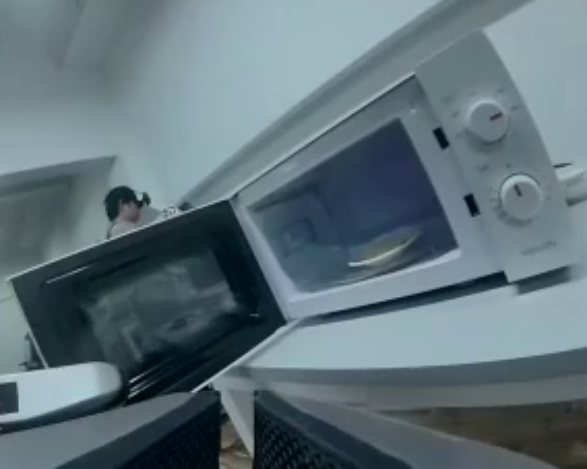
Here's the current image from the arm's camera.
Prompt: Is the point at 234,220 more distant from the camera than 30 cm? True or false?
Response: true

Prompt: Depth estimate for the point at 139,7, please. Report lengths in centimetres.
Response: 196.0 cm

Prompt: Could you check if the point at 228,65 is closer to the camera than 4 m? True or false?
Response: true

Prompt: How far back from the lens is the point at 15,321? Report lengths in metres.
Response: 3.267 m

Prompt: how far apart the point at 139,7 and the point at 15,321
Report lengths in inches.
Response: 169.6 in

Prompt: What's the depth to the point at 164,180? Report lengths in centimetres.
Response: 241.8 cm

